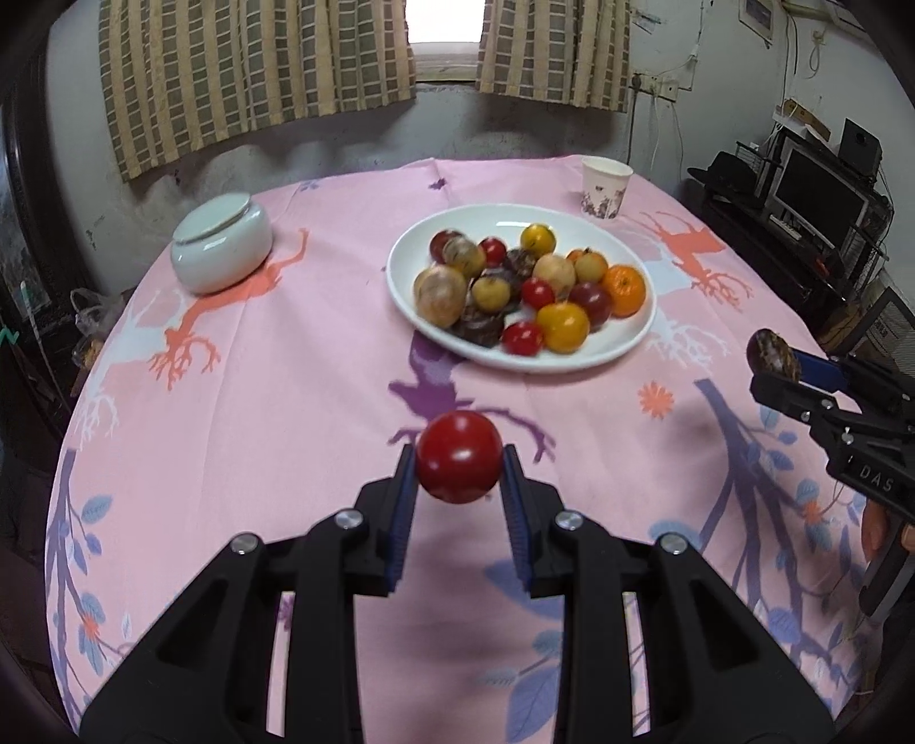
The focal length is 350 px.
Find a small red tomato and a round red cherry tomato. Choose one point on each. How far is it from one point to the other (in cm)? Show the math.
Small red tomato: pixel (522, 339), depth ≈ 25.1 cm
Round red cherry tomato: pixel (458, 450), depth ≈ 10.5 cm
Difference in the image plane ≈ 6.4 cm
Depth difference = 25.1 - 10.5 = 14.6 cm
Straight-line distance = √(difference in the image plane² + depth difference²) = √(6.4² + 14.6²) = 15.9 cm
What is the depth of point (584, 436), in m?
0.233
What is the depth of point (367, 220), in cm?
41.6
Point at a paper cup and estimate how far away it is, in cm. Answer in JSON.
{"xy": [605, 177], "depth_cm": 37.6}
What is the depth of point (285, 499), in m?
0.198
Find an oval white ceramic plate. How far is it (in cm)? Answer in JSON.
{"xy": [478, 220], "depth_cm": 38.8}
